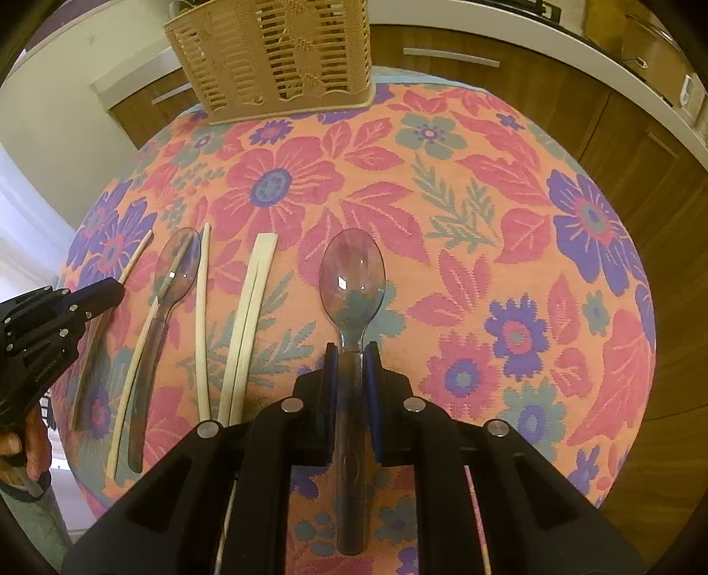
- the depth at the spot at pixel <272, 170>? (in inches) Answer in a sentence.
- From where the picture was taken, the spot at pixel <272, 170> is about 7.4 inches away.
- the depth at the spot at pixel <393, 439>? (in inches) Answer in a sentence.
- From where the picture was taken, the spot at pixel <393, 439> is about 2.7 inches away.
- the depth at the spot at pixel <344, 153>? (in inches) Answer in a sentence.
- From where the picture was taken, the spot at pixel <344, 153> is about 7.4 inches away.
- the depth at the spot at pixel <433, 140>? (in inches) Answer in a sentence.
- From where the picture was taken, the spot at pixel <433, 140> is about 7.4 inches away.
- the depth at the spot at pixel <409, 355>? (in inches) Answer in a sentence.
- From where the picture was taken, the spot at pixel <409, 355> is about 5.0 inches away.
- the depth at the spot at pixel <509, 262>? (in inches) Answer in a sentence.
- From where the picture was taken, the spot at pixel <509, 262> is about 5.5 inches away.
